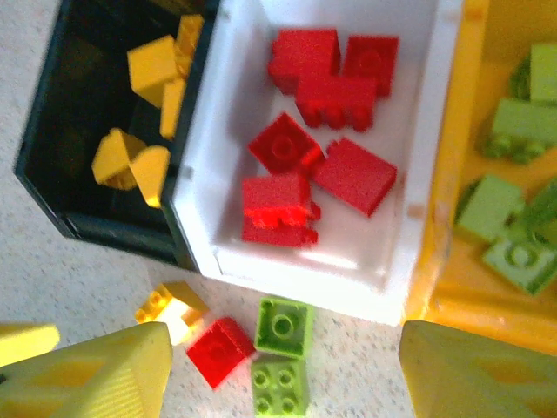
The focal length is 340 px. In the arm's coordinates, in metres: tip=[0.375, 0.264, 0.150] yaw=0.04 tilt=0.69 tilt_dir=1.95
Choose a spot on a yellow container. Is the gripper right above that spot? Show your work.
Yellow container: pixel (455, 292)
Where the gripper would land: (334, 307)
Gap right in the image ≈ 0.064 m
Gap up in the image ≈ 0.007 m
Image right, in the arm's axes = (cos(yaw), sin(yaw)) = (cos(0.04), sin(0.04)) = (0.999, 0.040)
Image up, in the arm's axes = (-sin(yaw), cos(yaw)) = (-0.040, 0.999)
Move = gap right × image right + gap up × image up = 0.064 × (0.999, 0.040) + 0.007 × (-0.040, 0.999) = (0.064, 0.010) m
Target = tip + move = (0.375, 0.264) + (0.064, 0.010) = (0.439, 0.274) m
Distance to move = √(0.064² + 0.010²) = 0.065 m
Lined up (within 0.02 m)? 0.065 ≥ 0.02, so no
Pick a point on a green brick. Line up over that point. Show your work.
Green brick: pixel (285, 321)
Where the gripper would land: (334, 307)
Gap right in the image ≈ -0.033 m
Gap up in the image ≈ -0.011 m
Image right, in the arm's axes = (cos(yaw), sin(yaw)) = (cos(0.04), sin(0.04)) = (0.999, 0.040)
Image up, in the arm's axes = (-sin(yaw), cos(yaw)) = (-0.040, 0.999)
Move = gap right × image right + gap up × image up = -0.033 × (0.999, 0.040) + (-0.011) × (-0.040, 0.999) = (-0.033, -0.012) m
Target = tip + move = (0.375, 0.264) + (-0.033, -0.012) = (0.342, 0.252) m
Distance to move = √((-0.033)² + (-0.012)²) = 0.035 m
Lined up to begin with (within 0.02 m)? 0.035 ≥ 0.02, so no
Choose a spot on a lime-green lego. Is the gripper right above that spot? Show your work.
Lime-green lego: pixel (279, 380)
Where the gripper would land: (334, 307)
Gap right in the image ≈ -0.036 m
Gap up in the image ≈ -0.045 m
Image right, in the arm's axes = (cos(yaw), sin(yaw)) = (cos(0.04), sin(0.04)) = (0.999, 0.040)
Image up, in the arm's axes = (-sin(yaw), cos(yaw)) = (-0.040, 0.999)
Move = gap right × image right + gap up × image up = -0.036 × (0.999, 0.040) + (-0.045) × (-0.040, 0.999) = (-0.034, -0.046) m
Target = tip + move = (0.375, 0.264) + (-0.034, -0.046) = (0.341, 0.218) m
Distance to move = √((-0.034)² + (-0.046)²) = 0.057 m
Lined up (within 0.02 m)? 0.057 ≥ 0.02, so no
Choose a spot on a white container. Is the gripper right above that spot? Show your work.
White container: pixel (357, 273)
Where the gripper would land: (334, 307)
Gap right in the image ≈ 0.014 m
Gap up in the image ≈ 0.017 m
Image right, in the arm's axes = (cos(yaw), sin(yaw)) = (cos(0.04), sin(0.04)) = (0.999, 0.040)
Image up, in the arm's axes = (-sin(yaw), cos(yaw)) = (-0.040, 0.999)
Move = gap right × image right + gap up × image up = 0.014 × (0.999, 0.040) + 0.017 × (-0.040, 0.999) = (0.013, 0.018) m
Target = tip + move = (0.375, 0.264) + (0.013, 0.018) = (0.388, 0.282) m
Distance to move = √(0.013² + 0.018²) = 0.022 m
Lined up (within 0.02 m)? 0.022 ≥ 0.02, so no
